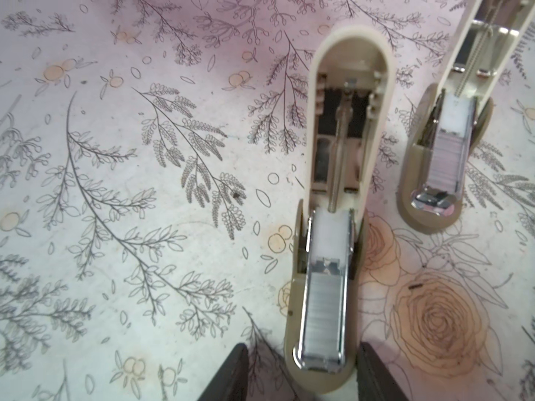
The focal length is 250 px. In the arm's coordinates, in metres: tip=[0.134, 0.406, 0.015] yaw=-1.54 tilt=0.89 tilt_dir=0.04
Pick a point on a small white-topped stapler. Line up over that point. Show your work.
Small white-topped stapler: at (454, 110)
Where the gripper would land: (300, 358)
Gap right in the picture ≈ 0.073 m
Gap up in the picture ≈ 0.098 m
Picture right, in the arm's axes = (cos(yaw), sin(yaw)) = (cos(-1.54), sin(-1.54)) = (0.031, -1.000)
Picture up, in the arm's axes = (-sin(yaw), cos(yaw)) = (1.000, 0.031)
Move = gap right × picture right + gap up × picture up = 0.073 × (0.031, -1.000) + 0.098 × (1.000, 0.031) = (0.100, -0.070) m
Goal = tip + move = (0.134, 0.406) + (0.100, -0.070) = (0.234, 0.336) m
Distance to move = √(0.100² + (-0.070)²) = 0.122 m
Lined up before moving (within 0.02 m)? 0.122 ≥ 0.02, so no
